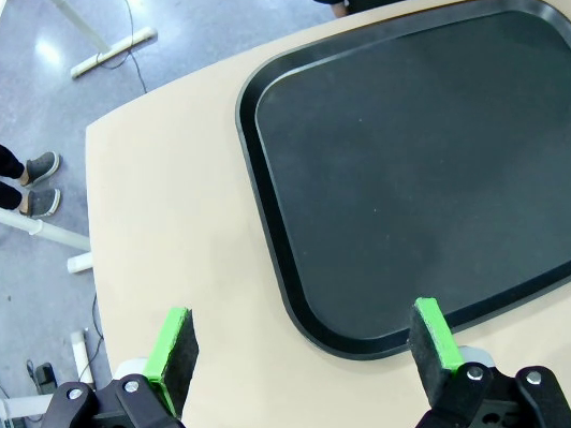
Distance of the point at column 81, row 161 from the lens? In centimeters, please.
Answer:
about 152.8 cm
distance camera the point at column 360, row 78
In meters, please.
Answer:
about 0.318 m
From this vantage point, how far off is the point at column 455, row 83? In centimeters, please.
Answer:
about 29.8 cm
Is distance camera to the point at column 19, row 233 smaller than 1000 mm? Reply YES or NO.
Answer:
NO
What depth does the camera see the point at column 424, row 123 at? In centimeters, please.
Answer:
about 29.5 cm
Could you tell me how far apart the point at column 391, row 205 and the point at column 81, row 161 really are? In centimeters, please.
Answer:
about 159.4 cm
